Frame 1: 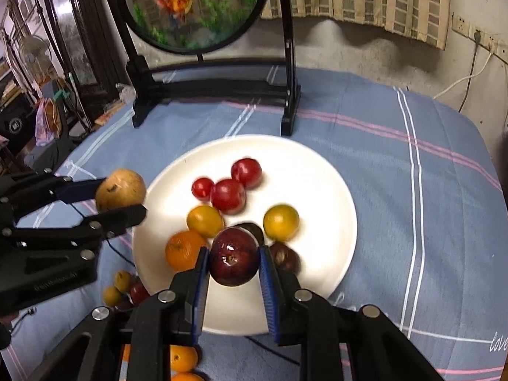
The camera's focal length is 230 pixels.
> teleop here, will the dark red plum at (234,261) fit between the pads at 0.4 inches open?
no
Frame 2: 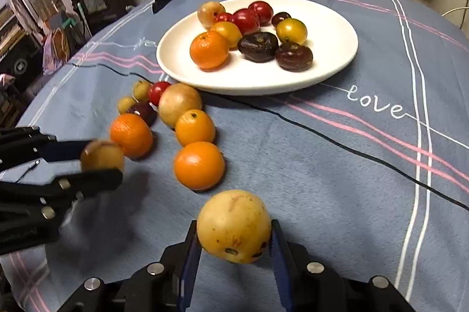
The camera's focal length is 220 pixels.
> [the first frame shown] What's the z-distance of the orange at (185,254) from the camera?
The camera depth at the orange at (185,254) is 8.4 inches.
